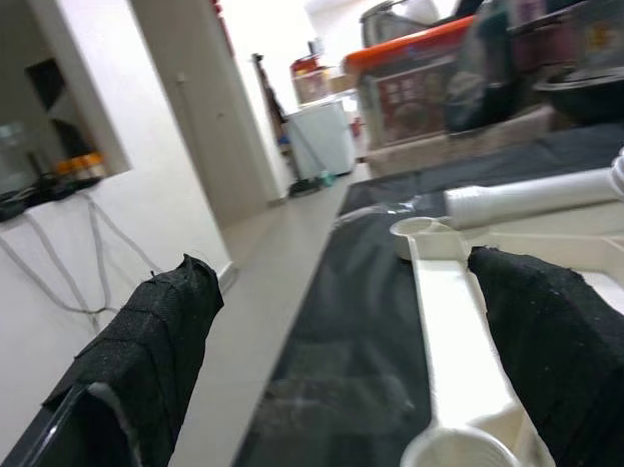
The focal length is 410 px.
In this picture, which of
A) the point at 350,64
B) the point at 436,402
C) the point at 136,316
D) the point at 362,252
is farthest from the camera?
the point at 350,64

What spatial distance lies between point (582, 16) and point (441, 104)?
14.27 inches

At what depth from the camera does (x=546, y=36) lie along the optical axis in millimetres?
1018

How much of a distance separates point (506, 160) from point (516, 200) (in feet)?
1.48

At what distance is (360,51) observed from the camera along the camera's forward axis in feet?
3.75

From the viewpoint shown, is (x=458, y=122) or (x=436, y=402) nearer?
(x=436, y=402)

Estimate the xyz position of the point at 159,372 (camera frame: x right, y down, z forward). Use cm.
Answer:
(-2.7, 2.4, 7.1)

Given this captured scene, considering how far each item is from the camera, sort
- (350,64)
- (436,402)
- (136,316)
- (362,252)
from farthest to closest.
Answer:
(350,64), (362,252), (436,402), (136,316)

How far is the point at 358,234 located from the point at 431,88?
0.70 metres

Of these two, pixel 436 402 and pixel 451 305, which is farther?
pixel 451 305

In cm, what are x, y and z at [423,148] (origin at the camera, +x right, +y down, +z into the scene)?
(31.7, -24.2, 114.8)

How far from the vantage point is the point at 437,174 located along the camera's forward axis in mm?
809

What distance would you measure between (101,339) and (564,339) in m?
0.08

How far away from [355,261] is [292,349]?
0.17 meters

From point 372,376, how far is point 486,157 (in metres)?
0.66

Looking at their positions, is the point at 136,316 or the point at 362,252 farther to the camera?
the point at 362,252

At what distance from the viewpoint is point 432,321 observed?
33.4 centimetres

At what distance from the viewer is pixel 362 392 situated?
0.995 ft

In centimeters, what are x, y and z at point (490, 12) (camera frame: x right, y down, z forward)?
(47.0, -58.4, 105.5)

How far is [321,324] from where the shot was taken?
408mm

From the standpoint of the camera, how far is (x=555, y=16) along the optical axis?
0.90 m

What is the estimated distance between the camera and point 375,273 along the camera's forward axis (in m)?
0.47

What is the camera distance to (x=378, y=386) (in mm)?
304
